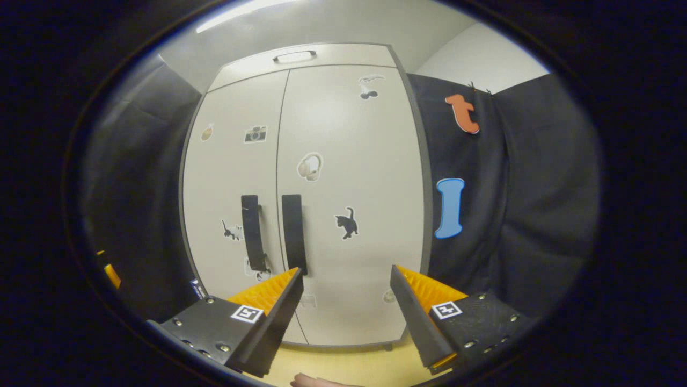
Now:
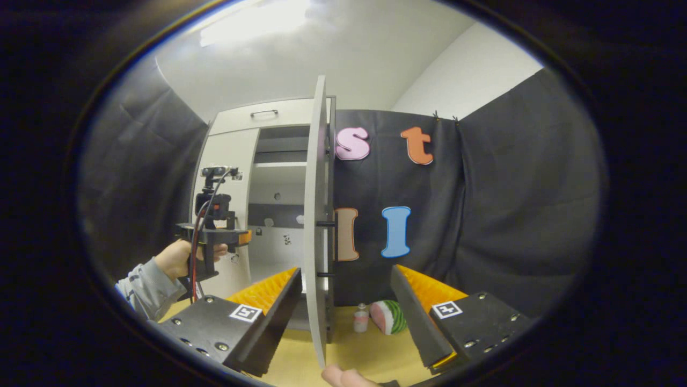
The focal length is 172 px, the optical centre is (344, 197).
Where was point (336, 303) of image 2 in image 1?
hidden
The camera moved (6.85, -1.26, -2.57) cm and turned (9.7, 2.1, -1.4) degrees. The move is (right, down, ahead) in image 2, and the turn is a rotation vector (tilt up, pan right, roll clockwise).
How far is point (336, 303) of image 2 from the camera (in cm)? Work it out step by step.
Same point in image 1: hidden, so can't triangulate
Estimated depth ≈ 49.5 cm
